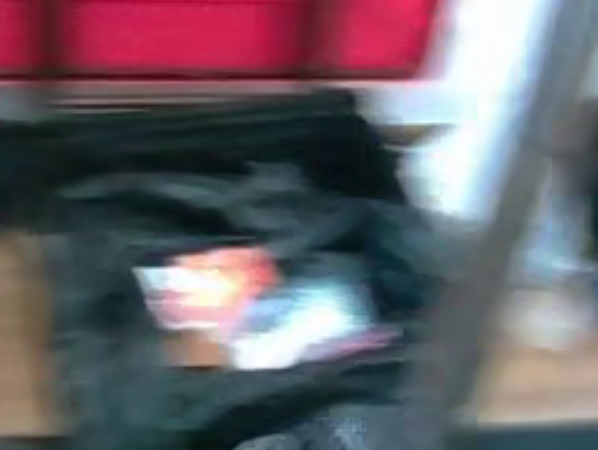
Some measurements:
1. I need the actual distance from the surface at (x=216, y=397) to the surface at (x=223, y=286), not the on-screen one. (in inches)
7.0
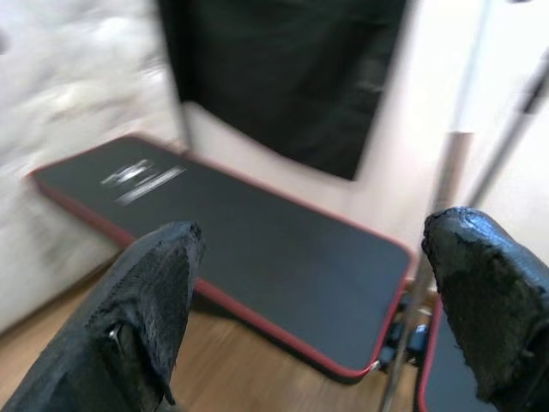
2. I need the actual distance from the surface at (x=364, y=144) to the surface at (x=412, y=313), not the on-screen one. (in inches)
20.3
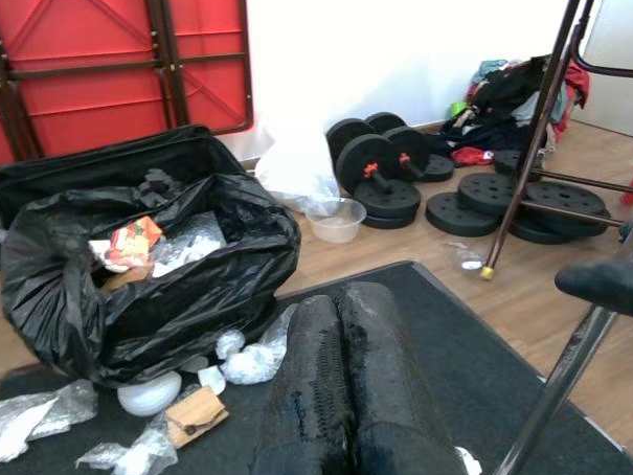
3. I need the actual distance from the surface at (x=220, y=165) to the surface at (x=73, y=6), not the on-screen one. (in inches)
19.5
